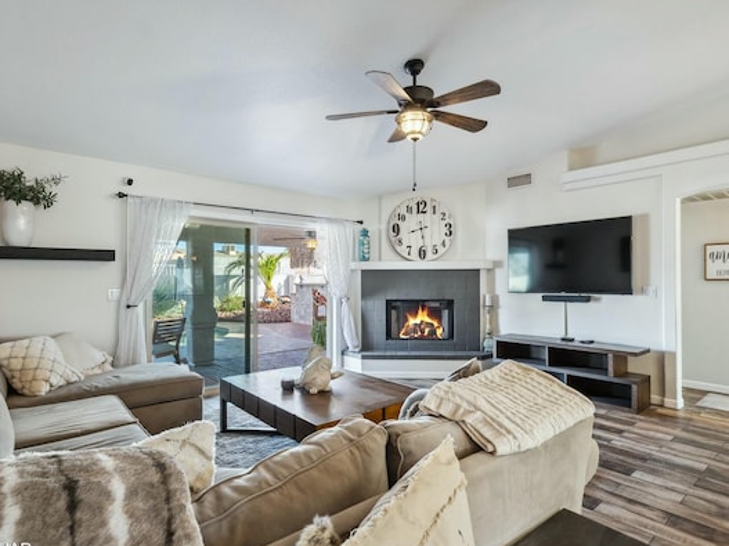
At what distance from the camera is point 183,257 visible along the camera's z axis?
4.56m

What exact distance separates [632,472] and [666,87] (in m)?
3.11

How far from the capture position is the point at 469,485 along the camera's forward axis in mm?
1090

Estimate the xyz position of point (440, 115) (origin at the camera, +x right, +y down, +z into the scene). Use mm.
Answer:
(494, -1016, 2680)

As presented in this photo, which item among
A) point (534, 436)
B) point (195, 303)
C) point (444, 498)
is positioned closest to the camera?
point (444, 498)

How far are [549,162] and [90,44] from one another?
14.4 ft

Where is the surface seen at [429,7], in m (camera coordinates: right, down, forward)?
(0.36, -1.46, 2.30)

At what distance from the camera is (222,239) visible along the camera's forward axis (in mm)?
4850

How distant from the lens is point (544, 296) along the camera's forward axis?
4.74 metres

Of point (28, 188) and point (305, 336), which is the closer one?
point (28, 188)

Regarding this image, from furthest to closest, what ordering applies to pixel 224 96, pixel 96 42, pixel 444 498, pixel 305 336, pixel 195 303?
1. pixel 305 336
2. pixel 195 303
3. pixel 224 96
4. pixel 96 42
5. pixel 444 498

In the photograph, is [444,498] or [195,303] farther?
[195,303]

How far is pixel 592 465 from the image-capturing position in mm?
1749

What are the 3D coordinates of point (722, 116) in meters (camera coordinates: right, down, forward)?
(3.29, -1.43, 3.74)

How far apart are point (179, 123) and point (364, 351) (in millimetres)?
3433

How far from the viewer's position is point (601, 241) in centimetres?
423

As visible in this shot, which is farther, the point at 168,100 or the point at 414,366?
the point at 414,366

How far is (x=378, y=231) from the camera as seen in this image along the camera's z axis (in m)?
5.94

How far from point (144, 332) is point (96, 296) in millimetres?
543

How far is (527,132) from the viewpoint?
405 centimetres

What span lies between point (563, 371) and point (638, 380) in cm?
66

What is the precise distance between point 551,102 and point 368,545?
3.78 m

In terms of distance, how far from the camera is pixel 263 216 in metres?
5.04
